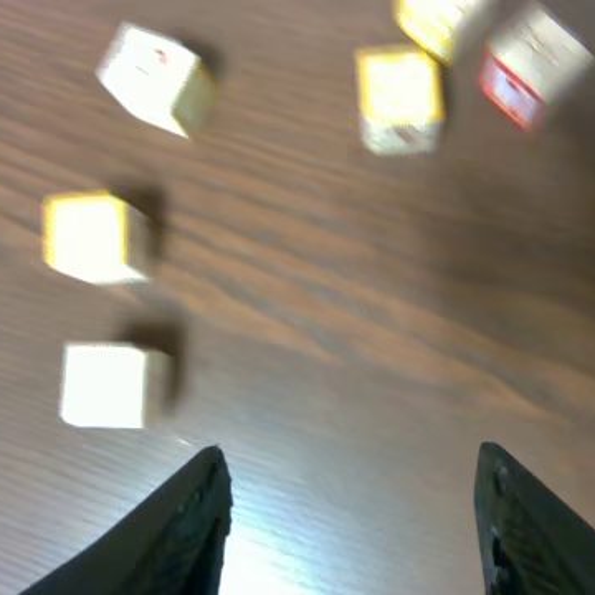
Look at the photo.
(1) Rotate this picture by 180°. Which side is the cube at [400, 88] on relative to the white block at [113, 385], right or left?
Solution: left
(2) In this photo, which edge of the white block at [113, 385] faces toward the cube at [400, 88]: right or left?
Solution: right
(3) Counting pixel rows from the top of the image, which of the white block at [113, 385] or the cube at [400, 88] has the lower row index?
Solution: the cube
